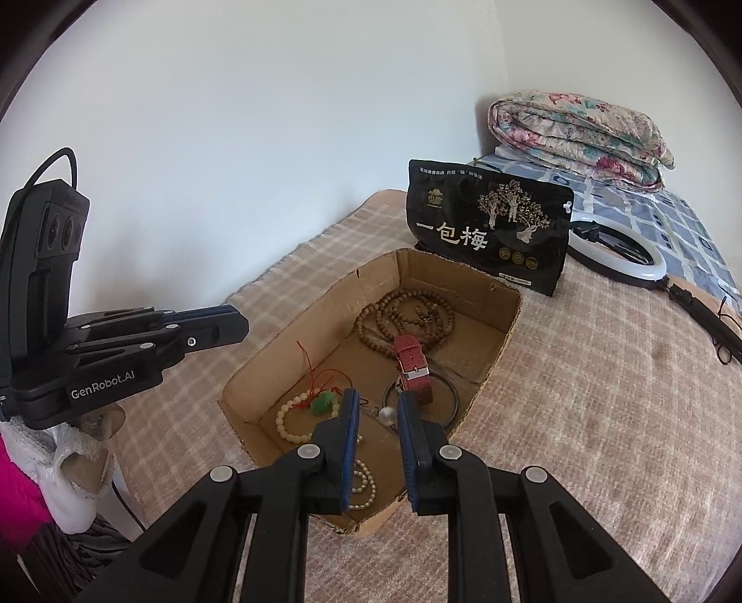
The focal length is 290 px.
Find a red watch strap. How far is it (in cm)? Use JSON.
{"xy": [412, 367], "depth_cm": 21.9}
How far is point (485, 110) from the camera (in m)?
0.87
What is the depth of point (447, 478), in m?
0.07
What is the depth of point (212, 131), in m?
0.30
